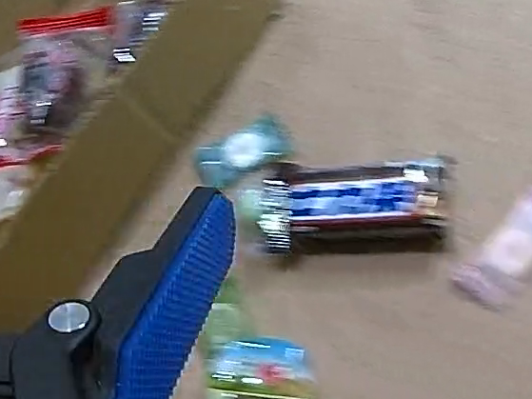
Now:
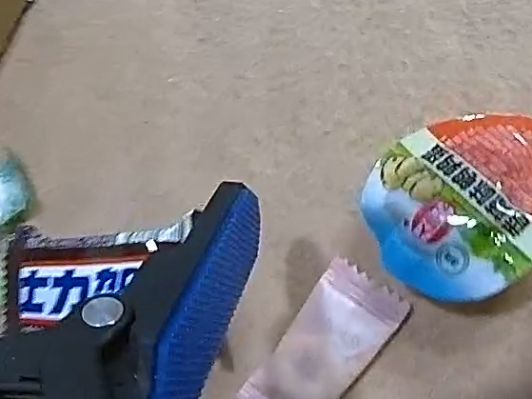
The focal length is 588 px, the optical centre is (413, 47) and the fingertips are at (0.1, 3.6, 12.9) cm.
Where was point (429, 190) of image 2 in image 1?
out of view
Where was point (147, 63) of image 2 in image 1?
[395, 68]
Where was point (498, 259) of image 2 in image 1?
out of view
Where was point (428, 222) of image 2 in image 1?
out of view
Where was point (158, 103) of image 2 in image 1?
[405, 94]
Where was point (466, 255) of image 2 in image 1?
out of view
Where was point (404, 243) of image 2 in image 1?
out of view
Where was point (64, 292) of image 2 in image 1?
[335, 199]
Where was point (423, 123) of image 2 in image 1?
out of view
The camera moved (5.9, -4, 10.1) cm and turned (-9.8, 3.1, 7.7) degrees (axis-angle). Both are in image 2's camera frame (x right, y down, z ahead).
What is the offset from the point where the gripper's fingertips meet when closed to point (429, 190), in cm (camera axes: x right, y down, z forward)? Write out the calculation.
Same point in image 1: out of view, so can't triangulate
Depth: about 12.3 cm
Right of the camera = (x - centre x) * depth / focal length = (429 - 413) * 12.3 / 588 = 0.3 cm
Down from the camera = (y - centre y) * depth / focal length = (190 - 47) * 12.3 / 588 = 3.0 cm
Offset = (right, down, depth) - fingertips = (0.3, 3.0, 12.3) - (0.1, 3.6, 12.9) = (0.2, -0.6, -0.6) cm
Between the fingers? yes
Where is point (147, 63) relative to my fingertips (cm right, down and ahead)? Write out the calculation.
Same point in image 1: (395, 68)
Lens distortion: too large to triangulate
Depth: about 17.3 cm
Right of the camera: about -8.5 cm
Down from the camera: about 0.5 cm
Offset = (right, down, depth) - fingertips = (-8.5, 0.5, 17.3) - (0.1, 3.6, 12.9) = (-8.6, -3.1, 4.4) cm
Between the fingers? no
